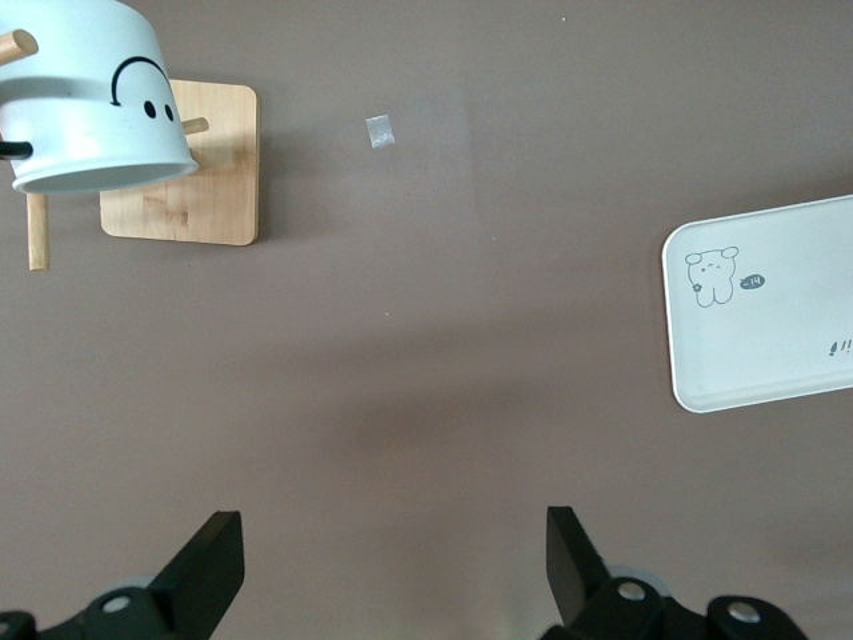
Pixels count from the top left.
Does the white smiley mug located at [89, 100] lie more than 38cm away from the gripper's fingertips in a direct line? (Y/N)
N

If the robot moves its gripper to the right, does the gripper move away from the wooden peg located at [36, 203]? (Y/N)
Y

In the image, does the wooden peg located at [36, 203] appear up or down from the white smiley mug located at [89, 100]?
Down

